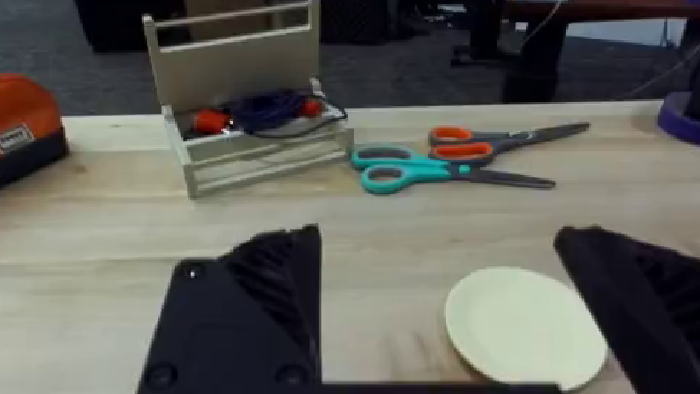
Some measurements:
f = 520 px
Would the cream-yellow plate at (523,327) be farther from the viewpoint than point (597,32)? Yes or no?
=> no
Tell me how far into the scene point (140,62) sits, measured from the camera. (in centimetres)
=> 294 cm
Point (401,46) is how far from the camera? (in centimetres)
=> 305 cm
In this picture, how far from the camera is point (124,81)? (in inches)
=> 108 in
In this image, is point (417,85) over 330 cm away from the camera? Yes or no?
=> no
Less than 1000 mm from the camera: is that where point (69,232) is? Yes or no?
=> yes
